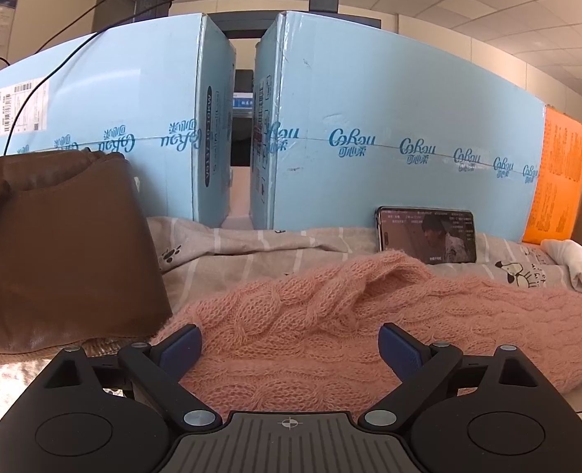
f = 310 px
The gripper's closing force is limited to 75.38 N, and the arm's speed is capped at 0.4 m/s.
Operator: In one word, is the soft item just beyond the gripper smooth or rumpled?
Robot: Rumpled
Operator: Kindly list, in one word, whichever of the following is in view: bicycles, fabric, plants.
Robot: Fabric
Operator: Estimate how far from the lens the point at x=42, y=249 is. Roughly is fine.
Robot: 7 inches.
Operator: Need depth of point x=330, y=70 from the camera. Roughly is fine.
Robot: 11 inches.
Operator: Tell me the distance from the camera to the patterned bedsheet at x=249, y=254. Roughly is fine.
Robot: 11 inches.
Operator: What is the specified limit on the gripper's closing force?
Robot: 75.38 N
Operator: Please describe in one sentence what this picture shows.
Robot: A crumpled pink knitted textile lies on a patterned cloth in front of large light blue packages, with a brown object on the left and black gripper fingers in the foreground.
